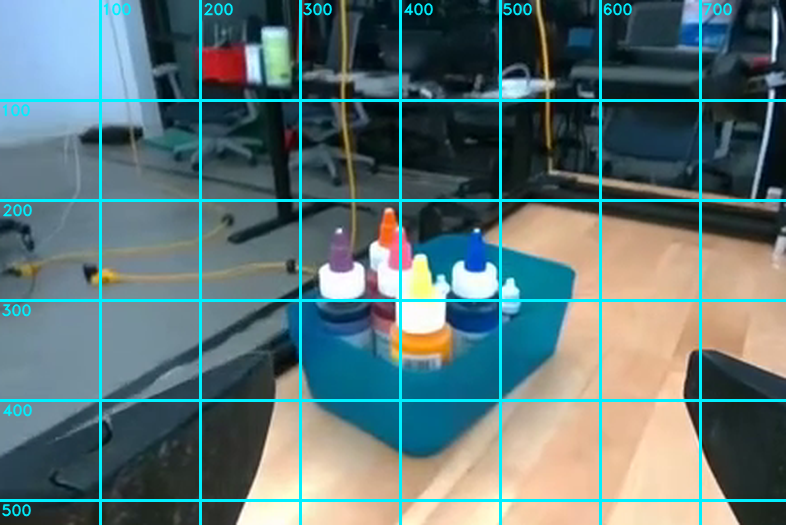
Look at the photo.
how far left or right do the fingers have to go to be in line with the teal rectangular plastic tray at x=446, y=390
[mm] 3 millimeters left
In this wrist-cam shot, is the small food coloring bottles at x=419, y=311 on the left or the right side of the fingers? Left
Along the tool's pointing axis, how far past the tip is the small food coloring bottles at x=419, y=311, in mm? 192 millimeters
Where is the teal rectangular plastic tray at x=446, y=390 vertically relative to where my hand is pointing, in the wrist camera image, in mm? 114 millimeters down
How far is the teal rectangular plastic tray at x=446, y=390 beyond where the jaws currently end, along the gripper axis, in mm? 188 millimeters
